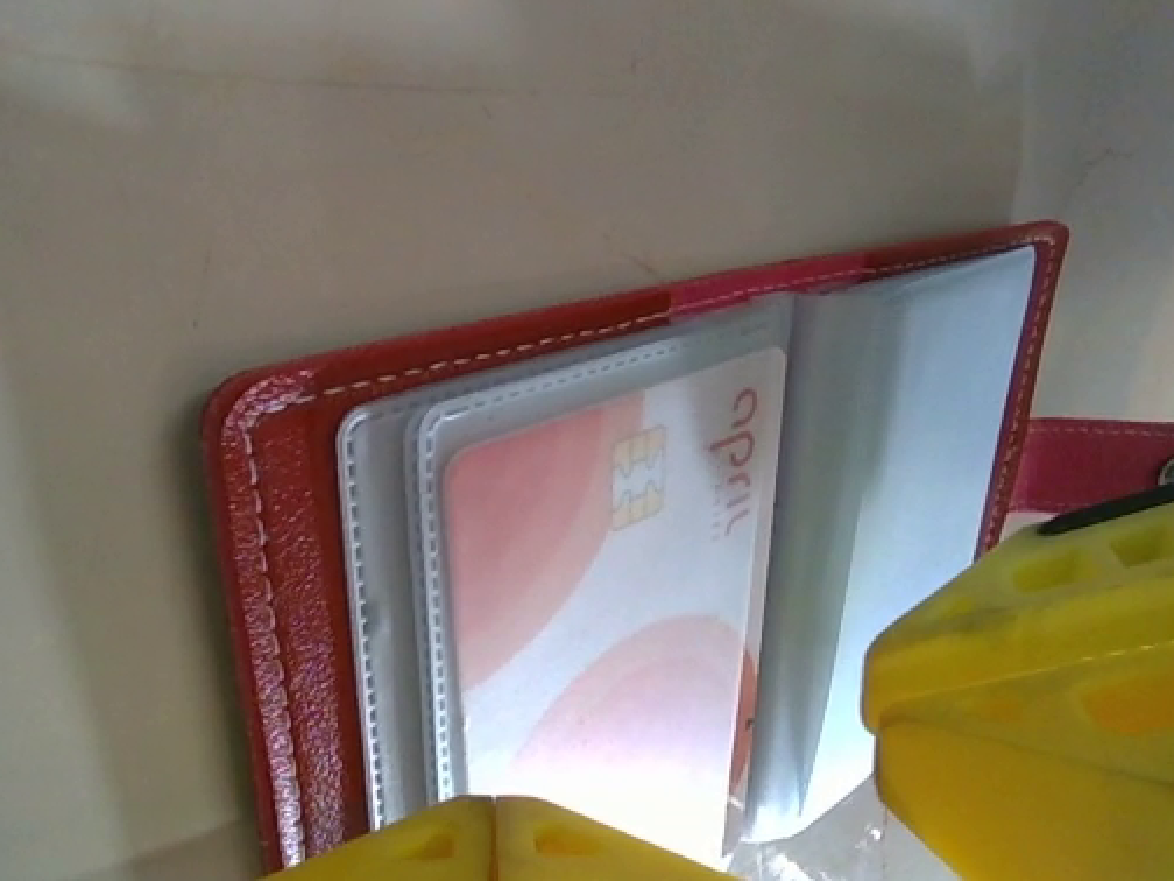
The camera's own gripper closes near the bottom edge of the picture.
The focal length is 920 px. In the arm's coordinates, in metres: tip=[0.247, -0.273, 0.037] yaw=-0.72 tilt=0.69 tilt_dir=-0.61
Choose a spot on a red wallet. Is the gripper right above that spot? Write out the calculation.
Red wallet: pixel (280, 621)
Spot straight below the gripper: (431, 790)
Gap right in the image ≈ -0.014 m
Gap up in the image ≈ 0.025 m
Image right, in the arm's axes = (cos(yaw), sin(yaw)) = (cos(-0.72), sin(-0.72)) = (0.752, -0.659)
Image up, in the arm's axes = (-sin(yaw), cos(yaw)) = (0.659, 0.752)
Move = gap right * image right + gap up * image up = -0.014 * (0.752, -0.659) + 0.025 * (0.659, 0.752) = (0.006, 0.028) m
Target = tip + move = (0.247, -0.273) + (0.006, 0.028) = (0.253, -0.245) m
Length of the move = sqrt(0.006^2 + 0.028^2) = 0.029 m
Lined up (within 0.02 m)? 0.029 >= 0.02, so no
